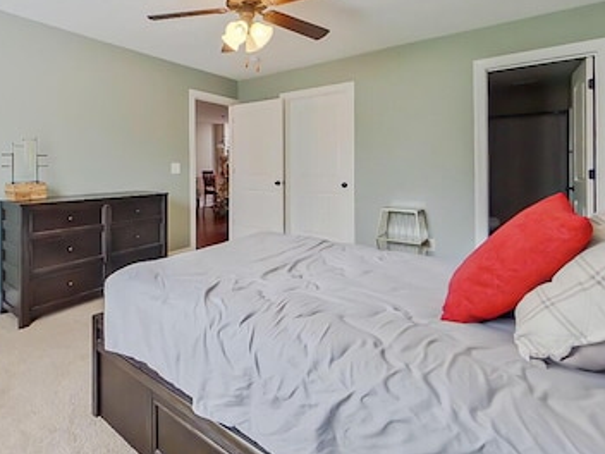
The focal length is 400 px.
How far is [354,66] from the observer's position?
4201 mm

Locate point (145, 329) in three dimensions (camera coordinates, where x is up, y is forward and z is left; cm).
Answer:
(-38, 149, 62)

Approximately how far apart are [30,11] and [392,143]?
11.4ft

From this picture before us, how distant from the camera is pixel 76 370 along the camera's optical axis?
2.15 metres

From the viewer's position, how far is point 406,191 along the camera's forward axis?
165 inches

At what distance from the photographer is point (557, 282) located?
46.6 inches

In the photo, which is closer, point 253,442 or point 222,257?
point 253,442

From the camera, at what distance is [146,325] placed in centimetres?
148

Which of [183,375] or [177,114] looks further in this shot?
[177,114]

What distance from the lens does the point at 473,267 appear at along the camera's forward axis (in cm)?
141

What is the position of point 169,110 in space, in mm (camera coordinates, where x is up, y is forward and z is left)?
(1324, 4136, 1534)

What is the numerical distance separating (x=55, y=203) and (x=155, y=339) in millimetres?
1866

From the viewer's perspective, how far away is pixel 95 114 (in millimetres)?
3336

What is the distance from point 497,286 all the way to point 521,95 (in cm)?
543

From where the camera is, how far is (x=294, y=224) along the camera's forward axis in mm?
4857

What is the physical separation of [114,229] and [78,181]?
0.63 meters

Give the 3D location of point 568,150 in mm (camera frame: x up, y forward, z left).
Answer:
(1041, 5654, -3175)

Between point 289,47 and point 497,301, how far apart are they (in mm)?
3191

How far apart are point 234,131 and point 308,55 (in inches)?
55.0

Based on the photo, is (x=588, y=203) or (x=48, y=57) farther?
(x=588, y=203)

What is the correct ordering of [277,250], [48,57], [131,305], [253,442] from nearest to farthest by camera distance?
1. [253,442]
2. [131,305]
3. [277,250]
4. [48,57]

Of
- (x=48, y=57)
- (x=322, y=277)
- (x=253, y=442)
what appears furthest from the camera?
(x=48, y=57)

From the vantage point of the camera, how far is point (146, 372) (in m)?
1.54
